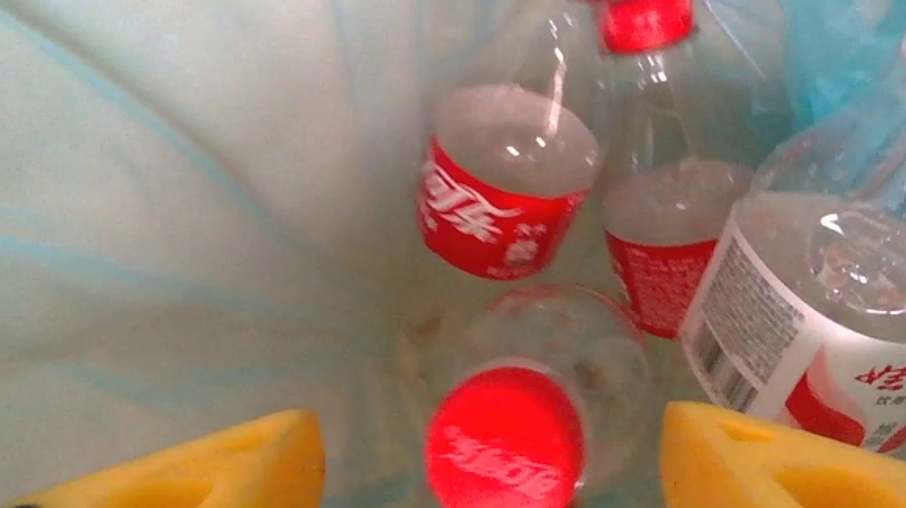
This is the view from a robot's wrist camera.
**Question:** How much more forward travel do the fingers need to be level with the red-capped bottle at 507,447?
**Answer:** ~1.2 centimeters.

